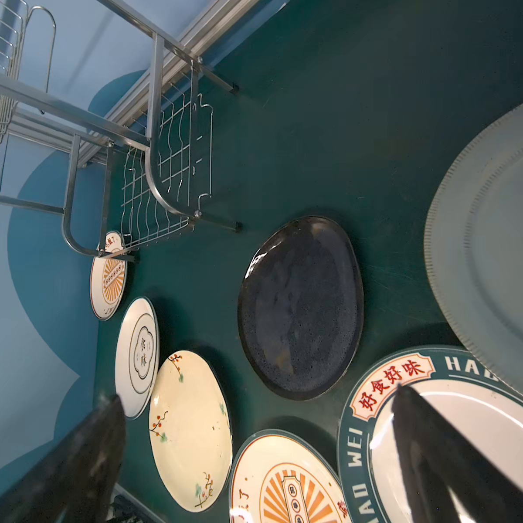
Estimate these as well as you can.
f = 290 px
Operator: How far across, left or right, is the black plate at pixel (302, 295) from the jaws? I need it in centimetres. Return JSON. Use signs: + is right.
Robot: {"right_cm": 6.3}
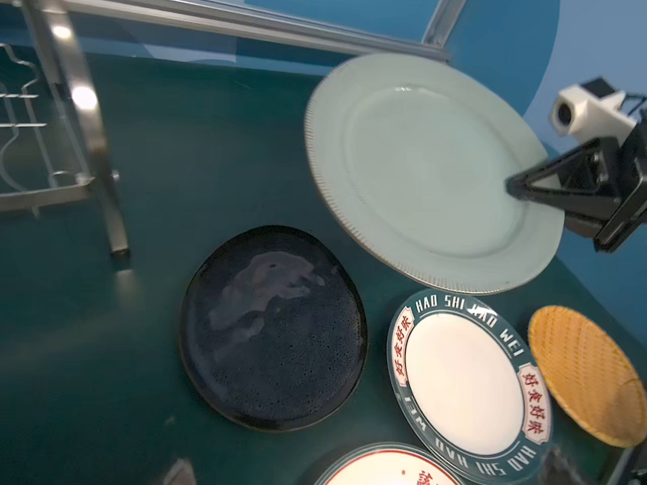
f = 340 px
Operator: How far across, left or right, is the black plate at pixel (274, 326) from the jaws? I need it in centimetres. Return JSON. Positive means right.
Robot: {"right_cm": -8.1}
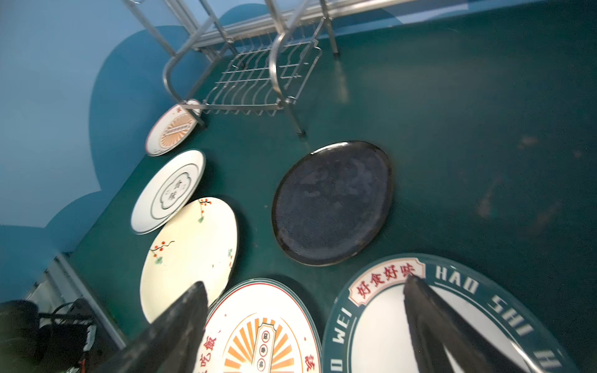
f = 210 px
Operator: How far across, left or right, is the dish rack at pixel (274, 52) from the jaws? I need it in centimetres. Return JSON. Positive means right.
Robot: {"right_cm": -3.5}
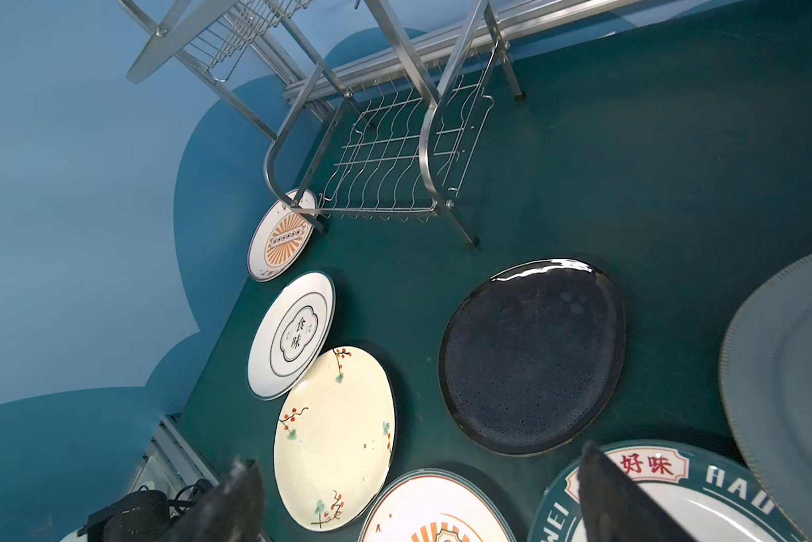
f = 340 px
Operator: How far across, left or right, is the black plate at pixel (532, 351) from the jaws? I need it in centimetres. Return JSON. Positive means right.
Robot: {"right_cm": 12.3}
